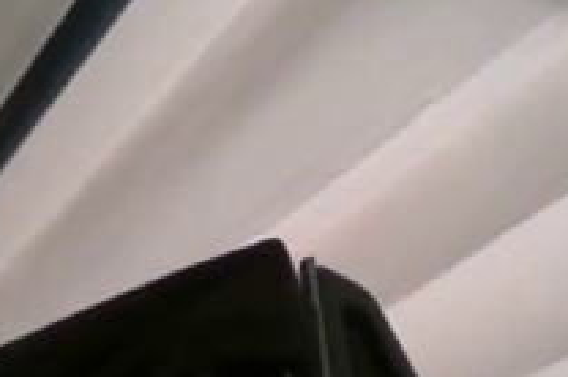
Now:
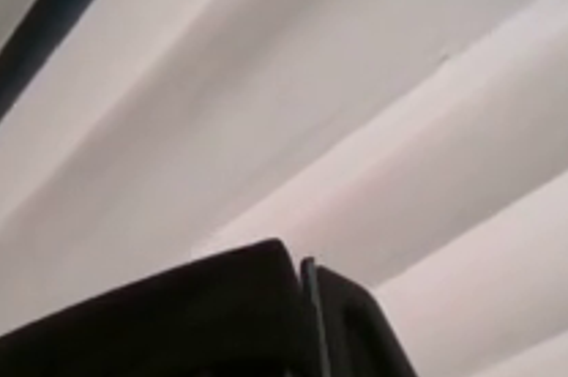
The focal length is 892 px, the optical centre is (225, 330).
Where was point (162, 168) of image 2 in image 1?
[164, 207]
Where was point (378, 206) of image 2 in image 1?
[373, 242]
